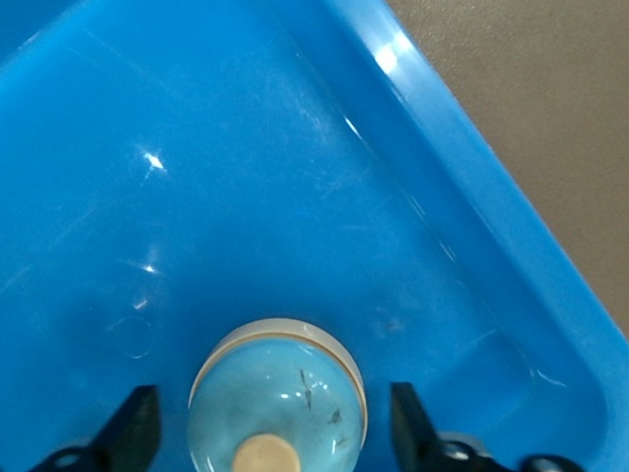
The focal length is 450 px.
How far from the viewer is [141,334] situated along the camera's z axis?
16.7 centimetres

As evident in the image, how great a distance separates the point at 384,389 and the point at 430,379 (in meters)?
0.018

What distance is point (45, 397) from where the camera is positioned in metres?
0.170

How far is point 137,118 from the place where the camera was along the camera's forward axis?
160 millimetres

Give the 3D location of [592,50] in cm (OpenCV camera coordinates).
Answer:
(9.9, -6.6, 16.1)

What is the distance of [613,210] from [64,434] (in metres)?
0.225

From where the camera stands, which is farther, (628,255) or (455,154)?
(628,255)

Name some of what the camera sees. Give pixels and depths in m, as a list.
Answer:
- blue bell (276, 409): 0.127 m

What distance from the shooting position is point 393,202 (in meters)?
0.162

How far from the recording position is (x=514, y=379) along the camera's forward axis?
16.6cm

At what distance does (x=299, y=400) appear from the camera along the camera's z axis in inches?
5.06

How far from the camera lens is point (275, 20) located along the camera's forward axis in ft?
0.511

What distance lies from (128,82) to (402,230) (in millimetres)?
112

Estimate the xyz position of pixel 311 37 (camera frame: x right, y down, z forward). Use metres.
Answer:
(-0.001, -0.065, 0.146)

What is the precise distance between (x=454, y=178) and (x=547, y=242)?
34 millimetres

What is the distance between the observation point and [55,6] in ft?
0.503

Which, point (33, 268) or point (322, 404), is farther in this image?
point (33, 268)
